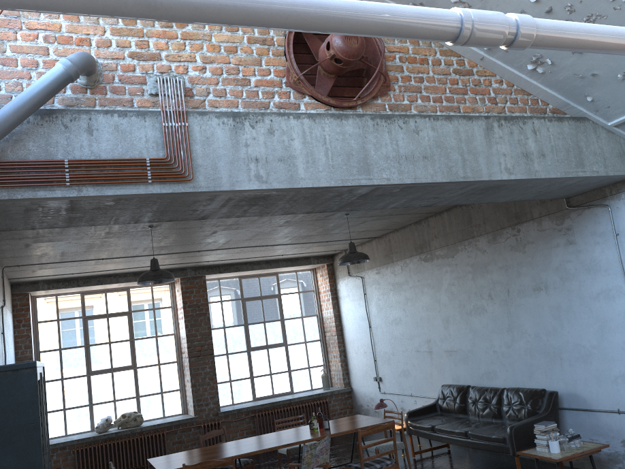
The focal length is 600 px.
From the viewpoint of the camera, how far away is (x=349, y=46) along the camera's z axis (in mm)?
5219

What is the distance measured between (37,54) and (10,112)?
0.72 m

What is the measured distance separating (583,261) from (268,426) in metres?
7.70

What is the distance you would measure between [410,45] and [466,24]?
14.3ft

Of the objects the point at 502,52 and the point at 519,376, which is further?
the point at 519,376

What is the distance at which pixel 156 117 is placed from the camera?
185 inches

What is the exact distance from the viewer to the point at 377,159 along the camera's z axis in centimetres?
540

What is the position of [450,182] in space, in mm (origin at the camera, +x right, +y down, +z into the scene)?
(1308, -491, 5719)

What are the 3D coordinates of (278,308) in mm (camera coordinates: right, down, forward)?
(-818, 1765, 14392)

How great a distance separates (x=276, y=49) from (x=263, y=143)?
3.15ft

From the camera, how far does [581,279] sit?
25.0ft

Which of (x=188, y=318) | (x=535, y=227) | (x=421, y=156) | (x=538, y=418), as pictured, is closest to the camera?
(x=421, y=156)

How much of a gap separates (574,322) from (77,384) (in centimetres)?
961

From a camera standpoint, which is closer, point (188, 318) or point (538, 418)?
point (538, 418)

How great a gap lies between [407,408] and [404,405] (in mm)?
100

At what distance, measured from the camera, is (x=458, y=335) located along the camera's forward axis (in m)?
10.0

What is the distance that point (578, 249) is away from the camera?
25.0ft

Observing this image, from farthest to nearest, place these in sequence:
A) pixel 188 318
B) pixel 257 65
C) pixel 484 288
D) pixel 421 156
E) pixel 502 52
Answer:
pixel 188 318 > pixel 484 288 > pixel 502 52 > pixel 421 156 > pixel 257 65

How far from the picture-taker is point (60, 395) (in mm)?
12272

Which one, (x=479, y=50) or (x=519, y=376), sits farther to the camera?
(x=519, y=376)

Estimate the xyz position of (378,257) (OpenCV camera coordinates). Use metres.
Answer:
(1.34, 0.47, 12.29)

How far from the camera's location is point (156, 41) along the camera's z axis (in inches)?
194

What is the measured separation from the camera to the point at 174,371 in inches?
520
